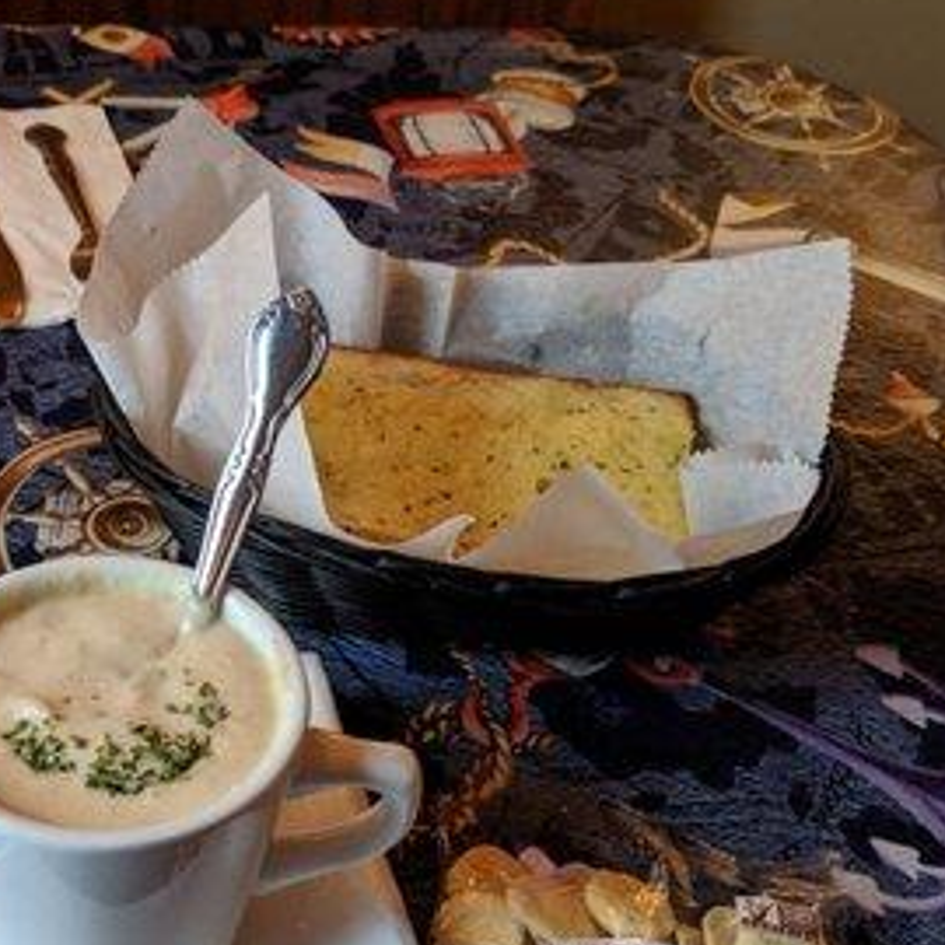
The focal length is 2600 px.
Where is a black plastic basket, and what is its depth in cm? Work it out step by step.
Pixel: (463, 589)
Edges: (176, 533), (792, 568)
Size in pixels = sqrt((792 - 176)^2 + (568 - 533)^2) = 617 px
True size ≈ 17.0 cm
Distance = focal length * true size / size in pixels = 2600 * 17.0 / 617 = 71.6 cm
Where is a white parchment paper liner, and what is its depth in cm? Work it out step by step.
Pixel: (467, 313)
Edges: (96, 278), (824, 425)
Size in pixels = sqrt((824 - 96)^2 + (425 - 278)^2) = 743 px
True size ≈ 23.3 cm
Distance = focal length * true size / size in pixels = 2600 * 23.3 / 743 = 81.5 cm
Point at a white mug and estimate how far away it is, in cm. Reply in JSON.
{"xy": [138, 873], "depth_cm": 57.9}
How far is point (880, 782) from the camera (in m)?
0.712
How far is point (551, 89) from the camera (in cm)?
105.0
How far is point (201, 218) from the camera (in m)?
0.827
